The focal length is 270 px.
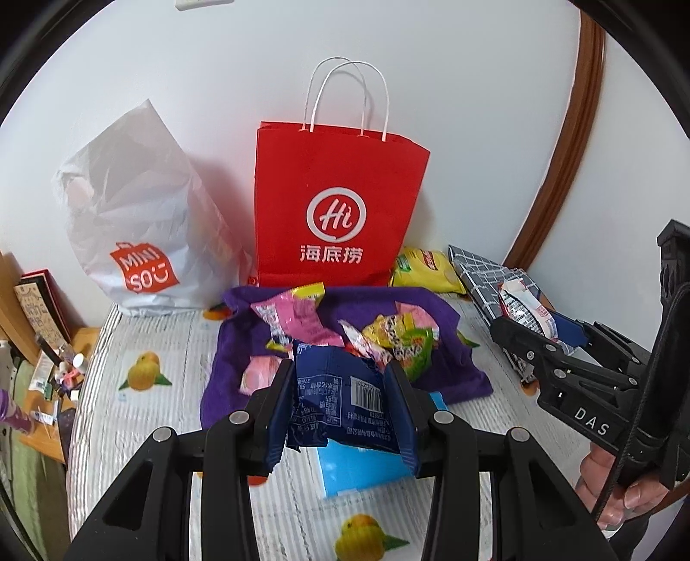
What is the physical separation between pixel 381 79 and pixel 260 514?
59.3 centimetres

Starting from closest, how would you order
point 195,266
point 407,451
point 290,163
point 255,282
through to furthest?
1. point 407,451
2. point 290,163
3. point 195,266
4. point 255,282

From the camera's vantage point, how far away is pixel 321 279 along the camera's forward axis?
1.405ft

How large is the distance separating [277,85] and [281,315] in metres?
0.34

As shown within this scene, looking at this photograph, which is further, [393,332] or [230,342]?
[393,332]

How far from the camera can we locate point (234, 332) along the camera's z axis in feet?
1.08

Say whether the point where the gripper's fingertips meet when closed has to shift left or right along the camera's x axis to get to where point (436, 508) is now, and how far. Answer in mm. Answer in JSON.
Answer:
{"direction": "right", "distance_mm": 23}

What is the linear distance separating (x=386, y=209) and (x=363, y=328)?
18.4 cm

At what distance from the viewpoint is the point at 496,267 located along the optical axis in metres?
0.62

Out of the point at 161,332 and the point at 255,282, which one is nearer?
the point at 161,332

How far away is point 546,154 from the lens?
17.06 inches

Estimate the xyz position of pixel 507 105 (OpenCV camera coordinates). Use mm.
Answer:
(340, -395, 344)

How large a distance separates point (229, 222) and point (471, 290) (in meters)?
0.47

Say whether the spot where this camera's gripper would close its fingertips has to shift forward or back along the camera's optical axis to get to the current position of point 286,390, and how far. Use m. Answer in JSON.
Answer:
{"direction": "back", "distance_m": 0.039}

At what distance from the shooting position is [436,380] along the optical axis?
351mm

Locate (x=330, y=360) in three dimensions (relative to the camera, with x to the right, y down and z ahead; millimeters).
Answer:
(-4, 24, 106)

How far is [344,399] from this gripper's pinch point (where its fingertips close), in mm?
34

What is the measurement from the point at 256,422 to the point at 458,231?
61.3 cm

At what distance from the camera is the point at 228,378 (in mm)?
274

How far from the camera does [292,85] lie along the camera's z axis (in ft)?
0.95

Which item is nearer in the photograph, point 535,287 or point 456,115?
point 456,115

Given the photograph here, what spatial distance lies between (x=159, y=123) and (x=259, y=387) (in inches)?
13.39

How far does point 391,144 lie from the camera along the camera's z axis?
0.29 m

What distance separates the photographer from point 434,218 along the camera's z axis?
527 mm

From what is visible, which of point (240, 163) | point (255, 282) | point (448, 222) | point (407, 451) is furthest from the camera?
point (448, 222)

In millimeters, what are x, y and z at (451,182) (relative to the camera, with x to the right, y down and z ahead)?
(228, -241, 470)

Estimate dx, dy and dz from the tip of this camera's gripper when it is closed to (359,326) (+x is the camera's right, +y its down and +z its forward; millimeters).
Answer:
(30, 6, 283)
